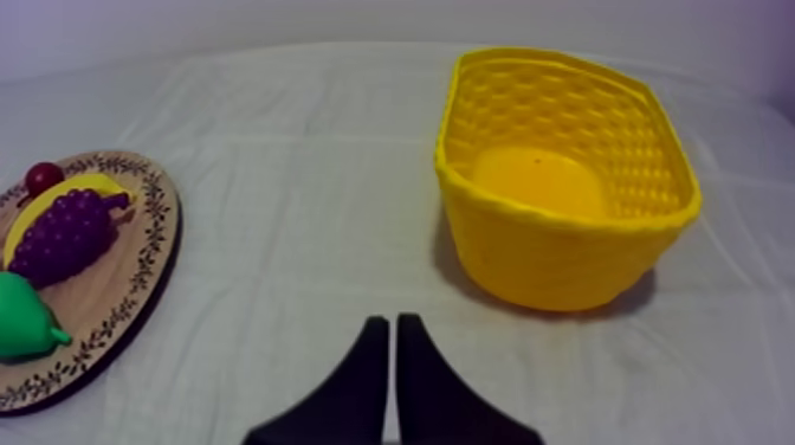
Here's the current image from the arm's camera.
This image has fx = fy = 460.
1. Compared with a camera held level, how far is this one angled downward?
~46°
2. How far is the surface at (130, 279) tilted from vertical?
~81°
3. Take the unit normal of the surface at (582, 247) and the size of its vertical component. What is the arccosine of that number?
~84°
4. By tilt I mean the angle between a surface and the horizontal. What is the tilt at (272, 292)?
~0°
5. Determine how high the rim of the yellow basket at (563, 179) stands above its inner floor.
~4 inches
